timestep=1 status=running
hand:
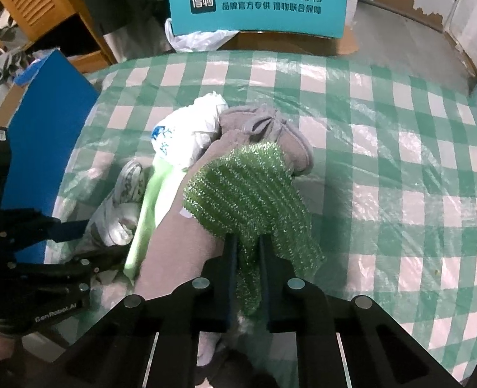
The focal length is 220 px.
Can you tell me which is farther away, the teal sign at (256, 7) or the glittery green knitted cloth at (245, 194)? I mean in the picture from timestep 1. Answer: the teal sign
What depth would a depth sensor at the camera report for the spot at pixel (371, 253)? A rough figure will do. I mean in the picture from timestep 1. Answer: 177mm
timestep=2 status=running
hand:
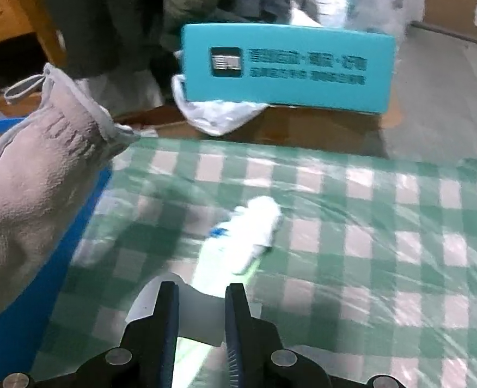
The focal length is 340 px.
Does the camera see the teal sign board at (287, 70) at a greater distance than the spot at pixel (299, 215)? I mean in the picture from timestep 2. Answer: yes
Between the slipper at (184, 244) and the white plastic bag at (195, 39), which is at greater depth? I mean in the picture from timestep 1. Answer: the white plastic bag
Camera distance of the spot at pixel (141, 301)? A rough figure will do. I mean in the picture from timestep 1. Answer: 69mm
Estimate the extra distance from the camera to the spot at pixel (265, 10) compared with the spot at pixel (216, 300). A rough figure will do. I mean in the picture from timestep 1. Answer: 229mm
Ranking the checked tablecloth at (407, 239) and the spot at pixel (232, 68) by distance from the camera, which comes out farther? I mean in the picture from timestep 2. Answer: the spot at pixel (232, 68)
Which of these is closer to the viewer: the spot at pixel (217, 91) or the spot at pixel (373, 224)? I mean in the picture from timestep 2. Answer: the spot at pixel (373, 224)
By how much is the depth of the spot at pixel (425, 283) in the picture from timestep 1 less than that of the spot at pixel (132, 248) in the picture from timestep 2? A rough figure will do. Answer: 202mm
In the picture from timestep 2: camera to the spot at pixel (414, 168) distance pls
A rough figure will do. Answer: 369mm
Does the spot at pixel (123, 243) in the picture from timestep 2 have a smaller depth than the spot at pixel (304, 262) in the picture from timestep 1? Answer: no
